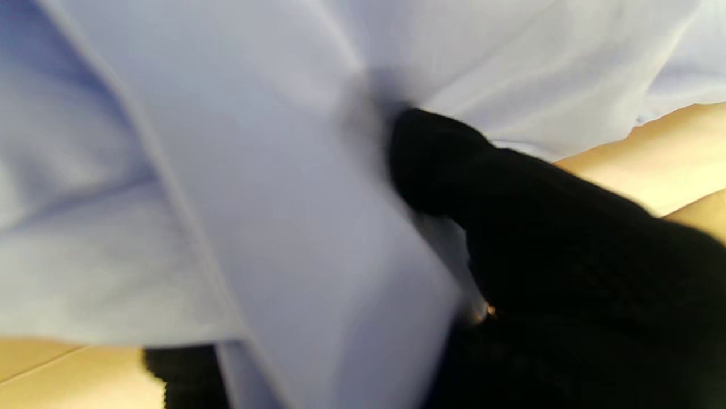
Q: Is the spot at (723, 130) more in the foreground than the spot at (12, 345)? Return JSON.
A: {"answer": false}
Q: Is the spot at (662, 202) in excess of 10 cm from the lens? Return JSON.
A: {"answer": true}
Q: Pick the farther one: the spot at (132, 377) or the spot at (655, 337). Return JSON.
A: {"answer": "spot at (132, 377)"}
Q: Estimate the camera's range to the spot at (113, 370). (Unit: centimetres) Return JSON.
A: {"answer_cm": 18.8}
Q: Say the depth of the spot at (57, 357). (Unit: centimetres) Return JSON.
A: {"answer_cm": 18.6}
